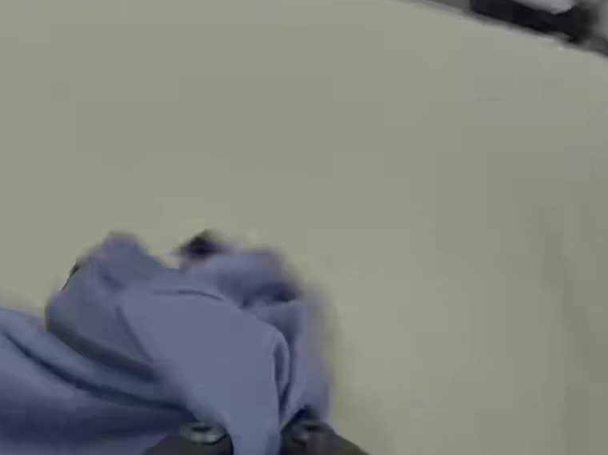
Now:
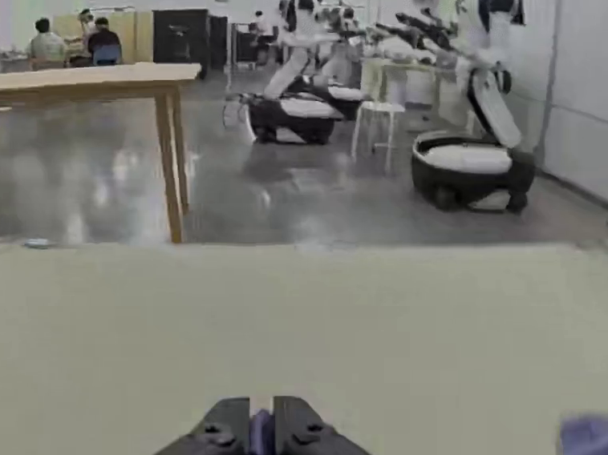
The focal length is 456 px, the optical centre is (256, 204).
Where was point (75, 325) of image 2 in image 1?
[119, 22]
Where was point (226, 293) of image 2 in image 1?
[296, 11]
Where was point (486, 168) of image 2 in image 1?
[547, 4]
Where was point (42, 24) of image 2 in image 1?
out of view
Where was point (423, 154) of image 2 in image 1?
out of view
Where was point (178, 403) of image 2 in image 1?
[247, 89]
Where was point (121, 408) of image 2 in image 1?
[174, 90]
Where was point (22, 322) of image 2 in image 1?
[54, 22]
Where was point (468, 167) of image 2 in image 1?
out of view
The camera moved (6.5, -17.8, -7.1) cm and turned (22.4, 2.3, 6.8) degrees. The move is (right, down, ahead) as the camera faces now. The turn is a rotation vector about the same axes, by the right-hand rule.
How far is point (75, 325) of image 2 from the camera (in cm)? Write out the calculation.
Match in image 1: (119, 22)
Lens distortion: too large to triangulate
Depth by eye ≈ 65.8 cm
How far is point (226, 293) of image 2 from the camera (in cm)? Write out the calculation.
Match in image 1: (296, 11)
Lens distortion: too large to triangulate
Depth by eye ≈ 76.7 cm
